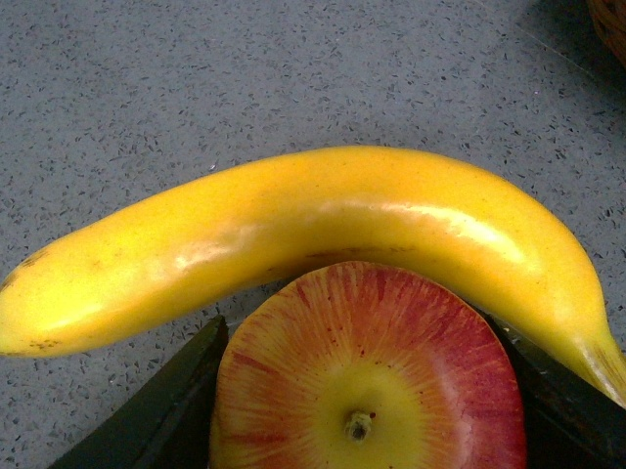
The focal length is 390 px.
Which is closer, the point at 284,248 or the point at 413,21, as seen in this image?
the point at 284,248

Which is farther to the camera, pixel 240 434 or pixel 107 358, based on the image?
pixel 107 358

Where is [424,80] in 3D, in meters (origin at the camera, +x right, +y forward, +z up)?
(0.050, 0.174, 0.072)

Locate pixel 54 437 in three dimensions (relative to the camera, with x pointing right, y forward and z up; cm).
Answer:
(-8.4, 12.6, -6.4)

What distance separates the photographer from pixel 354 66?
0.589 ft

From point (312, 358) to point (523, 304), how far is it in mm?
67

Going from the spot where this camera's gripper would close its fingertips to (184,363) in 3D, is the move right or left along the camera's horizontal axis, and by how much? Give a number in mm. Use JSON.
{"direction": "left", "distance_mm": 34}

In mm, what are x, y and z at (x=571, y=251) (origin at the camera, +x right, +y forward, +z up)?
(71, 107, -3)

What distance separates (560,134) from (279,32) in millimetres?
136

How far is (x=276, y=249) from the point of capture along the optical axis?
111mm

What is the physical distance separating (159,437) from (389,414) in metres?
0.039

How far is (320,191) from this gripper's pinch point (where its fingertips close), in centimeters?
3.7

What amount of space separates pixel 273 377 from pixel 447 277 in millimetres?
62

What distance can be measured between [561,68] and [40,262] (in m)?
0.216

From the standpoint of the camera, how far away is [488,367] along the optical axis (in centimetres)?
7.3

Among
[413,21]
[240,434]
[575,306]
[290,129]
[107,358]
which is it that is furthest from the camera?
[413,21]

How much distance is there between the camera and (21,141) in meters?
0.172

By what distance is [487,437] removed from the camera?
0.068 m

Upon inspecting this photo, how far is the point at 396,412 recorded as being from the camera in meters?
0.070

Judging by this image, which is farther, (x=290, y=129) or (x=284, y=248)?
(x=290, y=129)

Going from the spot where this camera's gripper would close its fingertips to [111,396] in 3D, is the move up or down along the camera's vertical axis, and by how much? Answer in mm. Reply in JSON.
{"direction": "down", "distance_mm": 31}

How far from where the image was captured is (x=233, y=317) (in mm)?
139

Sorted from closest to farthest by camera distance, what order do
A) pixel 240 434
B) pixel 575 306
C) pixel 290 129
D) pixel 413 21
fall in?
pixel 240 434, pixel 575 306, pixel 290 129, pixel 413 21

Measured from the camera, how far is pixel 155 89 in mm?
181

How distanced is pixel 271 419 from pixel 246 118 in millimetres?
135

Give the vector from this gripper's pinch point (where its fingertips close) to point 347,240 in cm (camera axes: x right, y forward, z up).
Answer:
(0.1, 0.9, 2.1)

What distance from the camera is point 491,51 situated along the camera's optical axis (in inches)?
7.06
